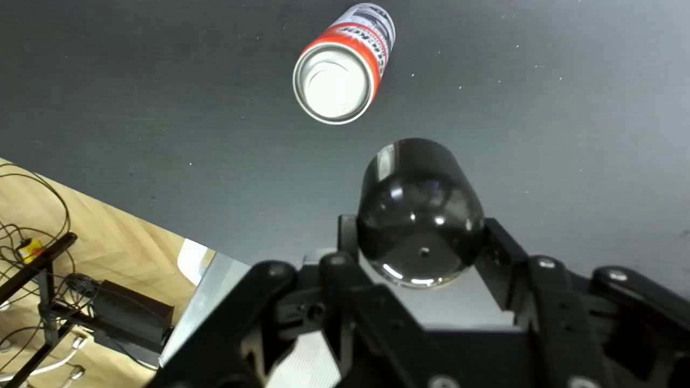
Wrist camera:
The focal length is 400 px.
- the surface at (405, 36) distance from lens (cm): 35.4
- estimated depth of the surface at (635, 263) (cm): 44.2
- estimated depth of the surface at (461, 297) (cm): 52.2
- distance from camera to the surface at (481, 361) (cm): 8.6
